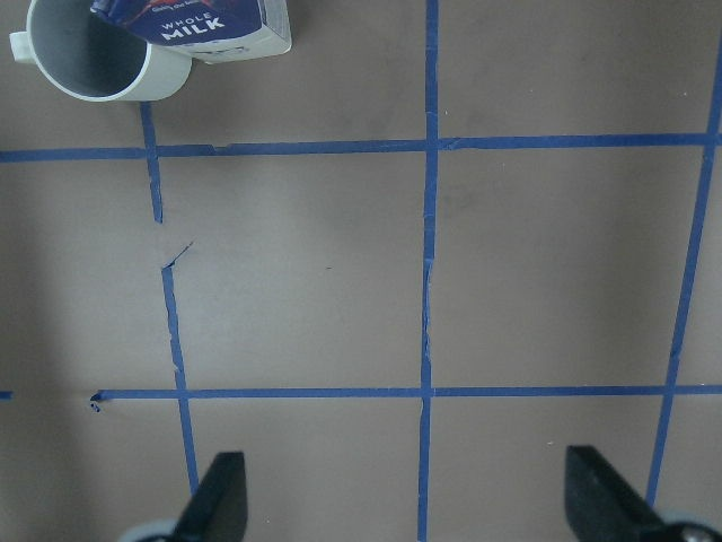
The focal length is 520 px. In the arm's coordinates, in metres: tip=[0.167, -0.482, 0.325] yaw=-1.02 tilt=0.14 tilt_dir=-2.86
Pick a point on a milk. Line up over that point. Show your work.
Milk: at (209, 27)
Going straight down, the gripper lands at: (390, 252)
Gap right in the image ≈ -0.107 m
Gap up in the image ≈ 0.163 m
Image right, in the arm's axes = (cos(yaw), sin(yaw)) = (cos(-1.02), sin(-1.02)) = (0.523, -0.852)
Image up, in the arm's axes = (-sin(yaw), cos(yaw)) = (0.852, 0.523)
Move = gap right × image right + gap up × image up = -0.107 × (0.523, -0.852) + 0.163 × (0.852, 0.523) = (0.083, 0.176) m
Target = tip + move = (0.167, -0.482) + (0.083, 0.176) = (0.250, -0.306) m
Distance to move = √(0.083² + 0.176²) = 0.195 m
Already lined up (within 0.02 m)? 0.195 ≥ 0.02, so no
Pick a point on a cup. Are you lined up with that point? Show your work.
Cup: at (103, 51)
Going straight down, the gripper lands at: (390, 252)
Gap right in the image ≈ -0.233 m
Gap up in the image ≈ 0.173 m
Image right, in the arm's axes = (cos(yaw), sin(yaw)) = (cos(-1.02), sin(-1.02)) = (0.523, -0.852)
Image up, in the arm's axes = (-sin(yaw), cos(yaw)) = (0.852, 0.523)
Move = gap right × image right + gap up × image up = -0.233 × (0.523, -0.852) + 0.173 × (0.852, 0.523) = (0.026, 0.289) m
Target = tip + move = (0.167, -0.482) + (0.026, 0.289) = (0.193, -0.193) m
Distance to move = √(0.026² + 0.289²) = 0.290 m
Lined up (within 0.02 m)? 0.290 ≥ 0.02, so no
